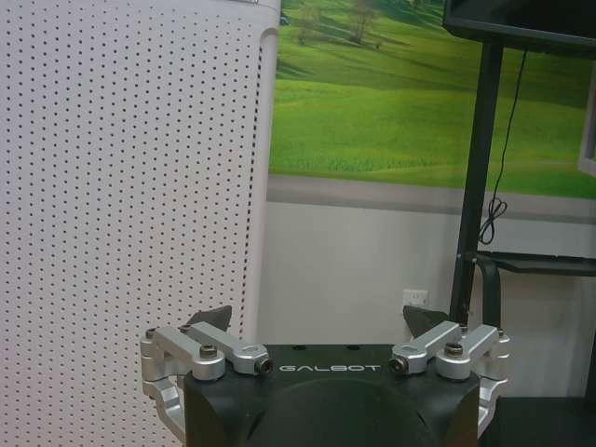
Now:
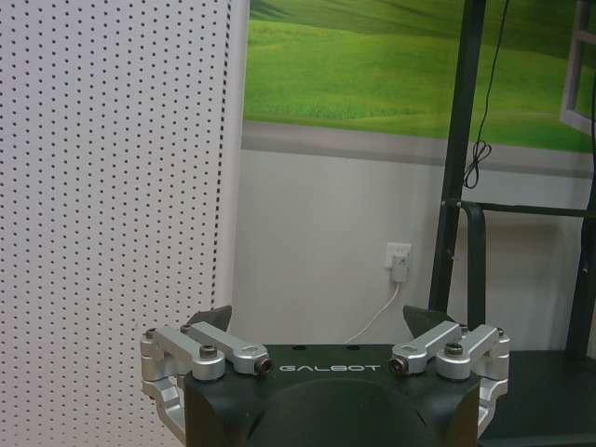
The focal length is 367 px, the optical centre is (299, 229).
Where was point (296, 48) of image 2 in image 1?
[316, 105]
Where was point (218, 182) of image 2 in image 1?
[243, 268]
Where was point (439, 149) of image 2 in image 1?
[455, 198]
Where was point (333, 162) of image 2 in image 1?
[351, 212]
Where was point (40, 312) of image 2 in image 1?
[83, 385]
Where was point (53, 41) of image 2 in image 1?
[100, 148]
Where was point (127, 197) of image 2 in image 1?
[161, 284]
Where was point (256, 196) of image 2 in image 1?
[276, 245]
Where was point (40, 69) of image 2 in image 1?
[88, 172]
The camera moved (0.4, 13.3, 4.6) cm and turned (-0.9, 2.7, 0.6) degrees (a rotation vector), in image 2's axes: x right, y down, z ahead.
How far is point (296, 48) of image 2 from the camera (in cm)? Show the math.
Same point in image 1: (316, 105)
Lens distortion: small
Corrected for the turn = (316, 105) rotated by (0.9, -2.7, -0.6) degrees = (297, 99)
Disparity in y = 99 - 48 = 51 px
Pixels from centre = 99 - 229 = -130 px
Depth = (focal length · move down - pixels from centre · move ahead) / disparity = (367 · 13.3 - (-130) · 4.6) / 51 = (4881.1 - (-598)) / 51 = 5479.1 / 51 = 107.4 cm
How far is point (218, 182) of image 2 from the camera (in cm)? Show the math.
Same point in image 1: (243, 268)
Lens distortion: small
Corrected for the turn = (243, 268) rotated by (0.9, -2.7, -0.6) degrees = (226, 263)
Disparity in y = 263 - 182 = 81 px
Pixels from centre = 263 - 229 = 34 px
Depth = (focal length · move down - pixels from centre · move ahead) / disparity = (367 · 13.3 - 34 · 4.6) / 81 = (4881.1 - 156.4) / 81 = 4724.7 / 81 = 58.3 cm
